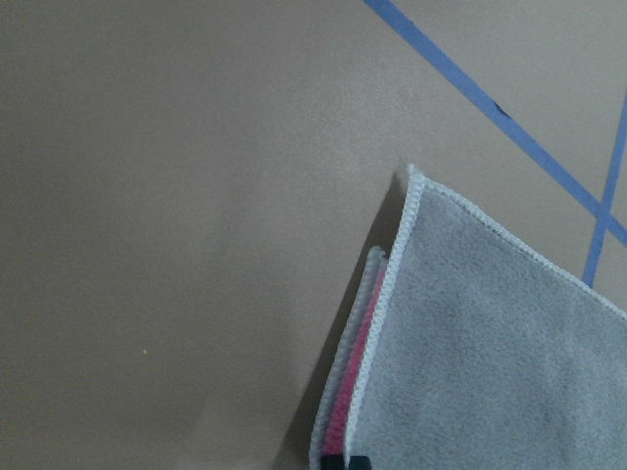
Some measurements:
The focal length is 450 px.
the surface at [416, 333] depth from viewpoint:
7 in
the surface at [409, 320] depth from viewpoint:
7 in
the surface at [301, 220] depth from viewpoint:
7 in
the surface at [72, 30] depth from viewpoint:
5 in
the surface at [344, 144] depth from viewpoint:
7 in
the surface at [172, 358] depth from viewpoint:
6 in
